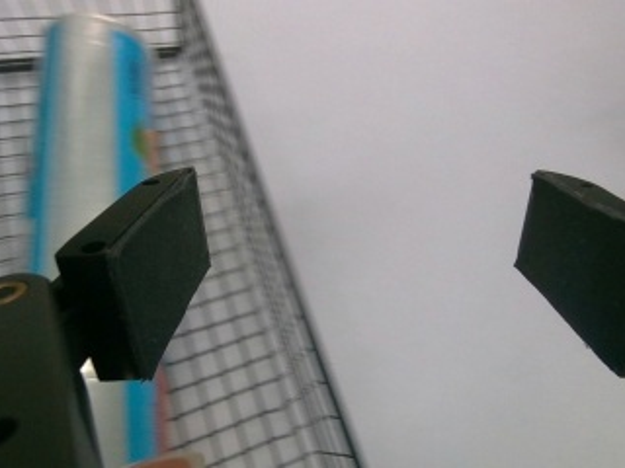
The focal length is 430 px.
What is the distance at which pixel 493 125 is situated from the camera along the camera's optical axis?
13.49 inches

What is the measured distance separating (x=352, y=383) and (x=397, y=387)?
0.084 feet

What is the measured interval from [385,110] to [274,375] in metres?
0.21

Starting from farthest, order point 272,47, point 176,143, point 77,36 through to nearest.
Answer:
point 272,47 > point 176,143 > point 77,36

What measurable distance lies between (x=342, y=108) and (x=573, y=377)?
240mm

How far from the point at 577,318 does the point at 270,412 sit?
164 millimetres

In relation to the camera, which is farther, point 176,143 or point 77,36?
point 176,143

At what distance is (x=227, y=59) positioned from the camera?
315mm

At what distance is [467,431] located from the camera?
0.23m

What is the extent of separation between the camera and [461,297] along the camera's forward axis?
26.3cm

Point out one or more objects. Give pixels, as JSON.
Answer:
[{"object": "black wire basket", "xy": [258, 312]}]

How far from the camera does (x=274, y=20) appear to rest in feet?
1.13

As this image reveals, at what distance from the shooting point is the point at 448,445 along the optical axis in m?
0.22

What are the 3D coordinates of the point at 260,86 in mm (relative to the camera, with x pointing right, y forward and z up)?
(-37, 309, 107)

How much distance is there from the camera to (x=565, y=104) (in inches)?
14.81

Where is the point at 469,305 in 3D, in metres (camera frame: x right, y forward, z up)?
(0.100, 0.262, -0.045)

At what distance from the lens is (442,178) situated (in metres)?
0.30

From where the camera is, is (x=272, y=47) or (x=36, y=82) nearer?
(x=36, y=82)
